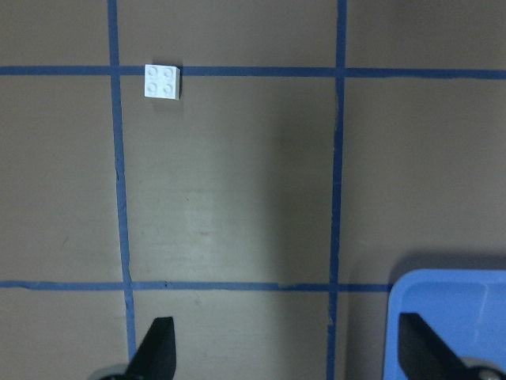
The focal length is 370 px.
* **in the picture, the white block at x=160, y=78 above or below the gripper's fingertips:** Above
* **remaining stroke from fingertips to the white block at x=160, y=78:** 23.3 centimeters
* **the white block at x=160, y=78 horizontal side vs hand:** Left
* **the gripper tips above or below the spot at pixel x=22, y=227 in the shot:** Below
